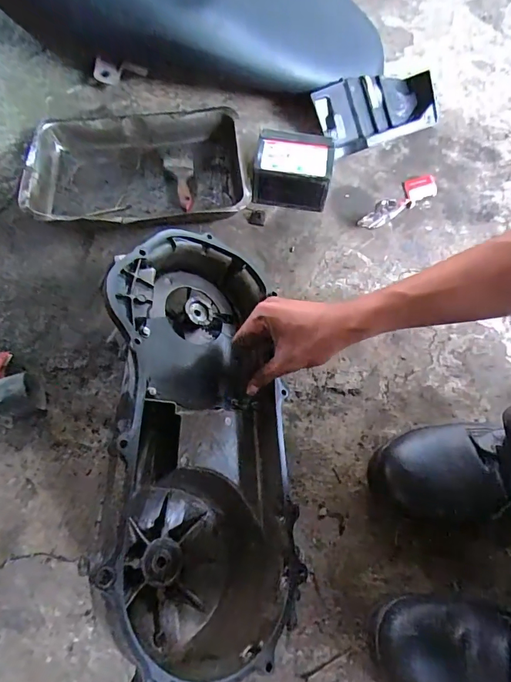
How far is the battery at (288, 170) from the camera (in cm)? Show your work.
Opposite edges: (253, 164), (332, 174)
Real span ~ 11.8 cm
Span in the image = sqrt((332 - 253)**2 + (174 - 164)**2) = 80 px
Focal length ~ 410 px
Distance = focal length * real span / span in the image = 410 * 11.8 / 80 = 60.5 cm
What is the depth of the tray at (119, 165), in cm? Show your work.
Opposite edges: (20, 181), (242, 165)
Real span ~ 33.1 cm
Span in the image = sqrt((242 - 20)**2 + (181 - 165)**2) = 223 px
Distance = focal length * real span / span in the image = 410 * 33.1 / 223 = 60.9 cm
